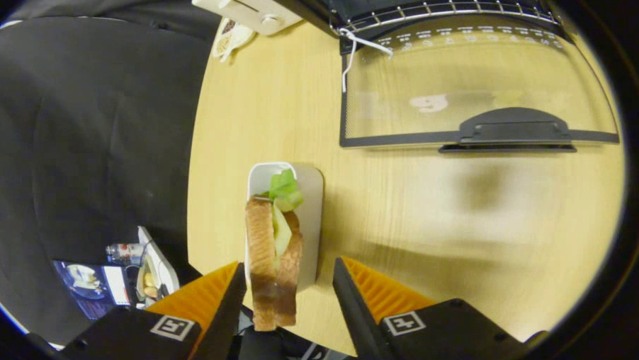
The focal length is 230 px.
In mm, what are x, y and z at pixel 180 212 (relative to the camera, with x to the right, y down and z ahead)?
(-647, 177, 940)

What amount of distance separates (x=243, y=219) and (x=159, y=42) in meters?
0.831

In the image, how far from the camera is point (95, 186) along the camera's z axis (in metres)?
0.620

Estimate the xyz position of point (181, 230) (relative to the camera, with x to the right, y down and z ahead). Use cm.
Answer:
(-67.1, 29.1, 96.8)

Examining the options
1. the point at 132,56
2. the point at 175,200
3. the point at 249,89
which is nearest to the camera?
the point at 249,89

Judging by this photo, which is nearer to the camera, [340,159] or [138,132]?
[340,159]

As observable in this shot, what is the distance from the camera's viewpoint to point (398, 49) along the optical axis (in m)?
0.192

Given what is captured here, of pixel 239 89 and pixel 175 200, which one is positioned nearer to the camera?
pixel 239 89

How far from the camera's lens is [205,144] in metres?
0.418

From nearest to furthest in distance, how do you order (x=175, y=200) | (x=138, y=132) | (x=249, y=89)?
(x=249, y=89) → (x=138, y=132) → (x=175, y=200)

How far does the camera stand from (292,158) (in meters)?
0.280

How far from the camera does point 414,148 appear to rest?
7.66 inches

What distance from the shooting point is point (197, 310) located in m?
0.076

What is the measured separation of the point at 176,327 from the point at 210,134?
0.420m

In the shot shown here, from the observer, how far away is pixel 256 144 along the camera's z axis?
320mm

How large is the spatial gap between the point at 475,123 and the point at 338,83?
0.159 metres

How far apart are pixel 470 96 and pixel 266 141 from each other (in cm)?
25.5

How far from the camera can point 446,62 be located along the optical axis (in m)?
0.166

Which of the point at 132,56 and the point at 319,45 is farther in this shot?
the point at 132,56

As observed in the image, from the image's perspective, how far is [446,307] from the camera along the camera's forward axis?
7.2 cm

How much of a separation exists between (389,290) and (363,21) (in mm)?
254

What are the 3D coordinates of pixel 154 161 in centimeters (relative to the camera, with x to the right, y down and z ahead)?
(-67.7, -8.7, 78.0)

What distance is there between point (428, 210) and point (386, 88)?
0.443ft
